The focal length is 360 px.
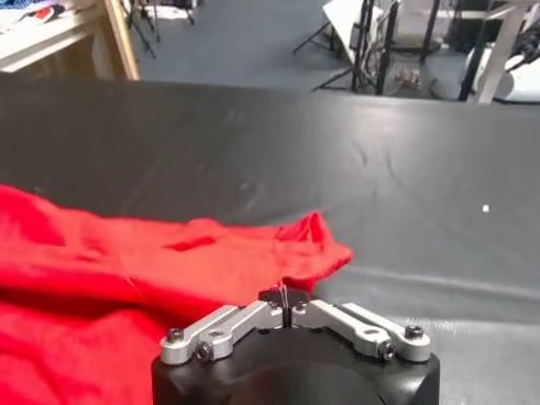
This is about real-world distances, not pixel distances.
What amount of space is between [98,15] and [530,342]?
51.08 inches

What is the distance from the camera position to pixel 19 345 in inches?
8.94

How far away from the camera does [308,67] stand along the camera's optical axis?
2936 millimetres

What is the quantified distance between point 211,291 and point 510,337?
0.694 ft

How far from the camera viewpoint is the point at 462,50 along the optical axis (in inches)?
125.86

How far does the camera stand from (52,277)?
24.3cm

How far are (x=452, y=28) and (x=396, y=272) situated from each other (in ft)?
12.200

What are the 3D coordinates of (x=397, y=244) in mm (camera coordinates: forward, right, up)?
(321, 113, -37)

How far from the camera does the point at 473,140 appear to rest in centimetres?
45.4

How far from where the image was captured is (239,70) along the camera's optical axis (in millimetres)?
2928

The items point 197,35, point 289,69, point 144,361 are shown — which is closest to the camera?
point 144,361

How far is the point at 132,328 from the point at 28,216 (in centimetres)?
15.3

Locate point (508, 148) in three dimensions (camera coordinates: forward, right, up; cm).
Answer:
(43.9, 28.8, 6.6)

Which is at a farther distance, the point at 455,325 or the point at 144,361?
the point at 455,325

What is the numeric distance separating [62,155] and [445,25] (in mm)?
3917

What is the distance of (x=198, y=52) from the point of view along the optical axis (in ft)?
10.825

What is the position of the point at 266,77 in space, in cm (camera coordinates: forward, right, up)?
(281.2, -2.7, 96.1)

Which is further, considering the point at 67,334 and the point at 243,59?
the point at 243,59

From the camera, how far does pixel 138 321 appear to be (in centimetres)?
24.0

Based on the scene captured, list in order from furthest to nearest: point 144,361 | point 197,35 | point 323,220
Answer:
point 197,35 > point 323,220 > point 144,361

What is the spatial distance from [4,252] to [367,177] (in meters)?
0.337

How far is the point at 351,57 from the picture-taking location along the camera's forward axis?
286.9 centimetres
